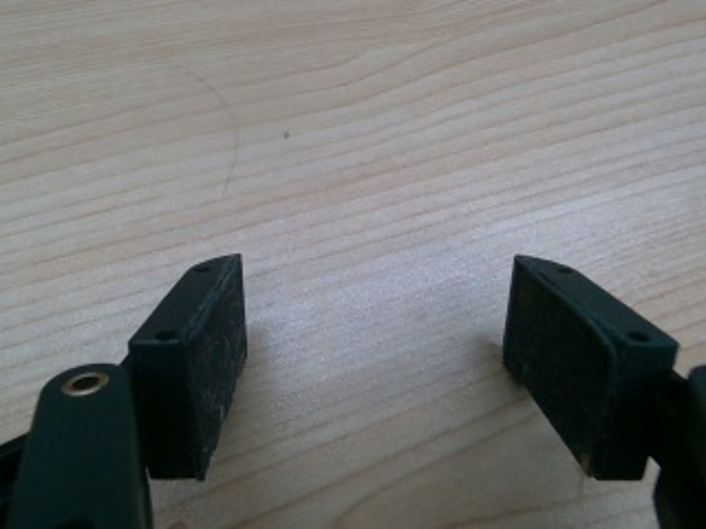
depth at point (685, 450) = 2.5 inches
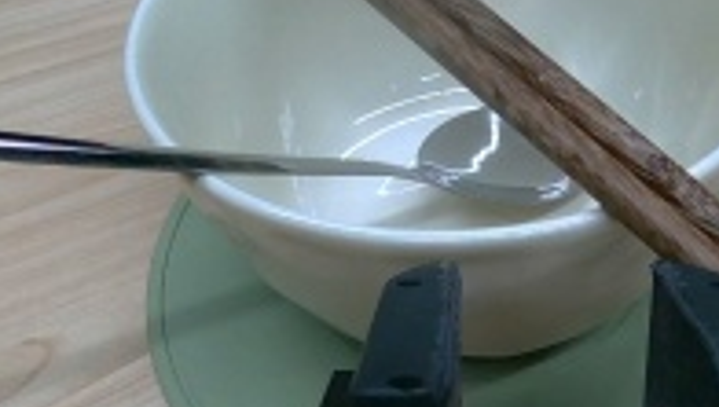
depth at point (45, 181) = 10.3 inches
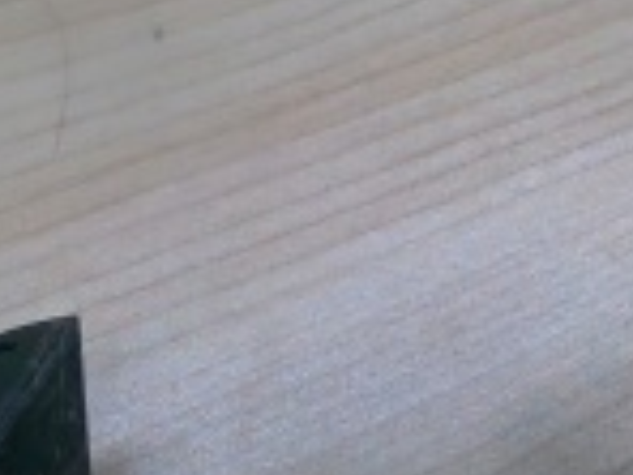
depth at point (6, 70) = 6.6 inches
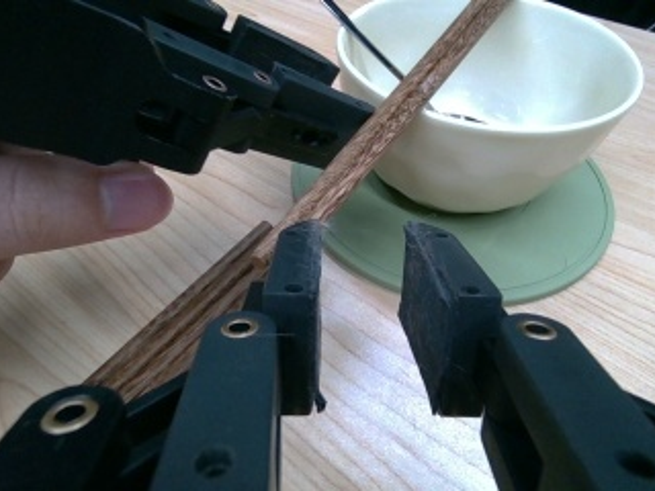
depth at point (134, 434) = 2.4 inches
